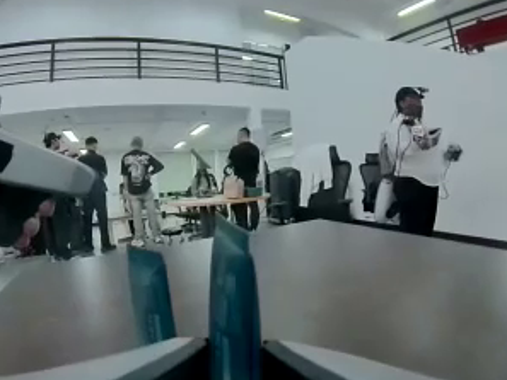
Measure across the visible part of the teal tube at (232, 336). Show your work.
True span ≈ 2.0 cm
Endpoints: (208, 337), (260, 336)
Apparent span = √((260 - 208)² + (337 - 336)²) = 52 px
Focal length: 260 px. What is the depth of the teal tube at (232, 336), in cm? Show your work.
Distance = focal length × true span / apparent span = 260 × 2.0 / 52 = 10.0 cm
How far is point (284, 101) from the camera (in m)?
5.07
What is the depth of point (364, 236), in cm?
54.7
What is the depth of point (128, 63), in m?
3.91
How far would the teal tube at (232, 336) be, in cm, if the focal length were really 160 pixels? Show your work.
Distance = focal length × true span / apparent span = 160 × 2.0 / 52 = 6.2 cm
